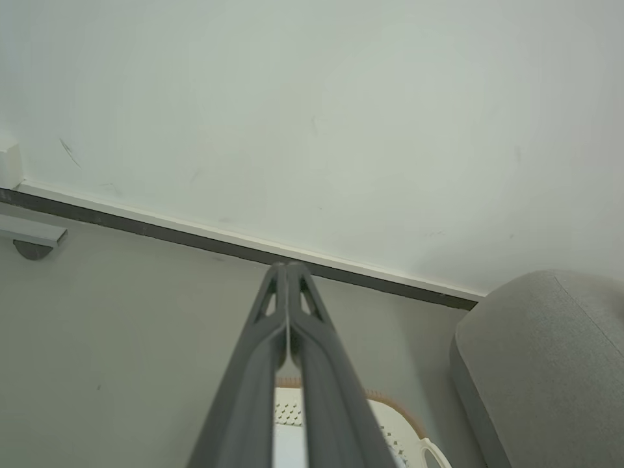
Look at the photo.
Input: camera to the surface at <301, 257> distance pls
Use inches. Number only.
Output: 31.7
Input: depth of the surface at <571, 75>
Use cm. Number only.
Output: 60.7
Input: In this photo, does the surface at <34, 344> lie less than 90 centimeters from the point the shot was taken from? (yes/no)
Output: Yes
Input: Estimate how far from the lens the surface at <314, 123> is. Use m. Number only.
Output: 0.625
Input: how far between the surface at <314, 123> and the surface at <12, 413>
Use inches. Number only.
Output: 26.7
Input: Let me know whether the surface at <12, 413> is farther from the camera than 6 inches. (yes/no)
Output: Yes
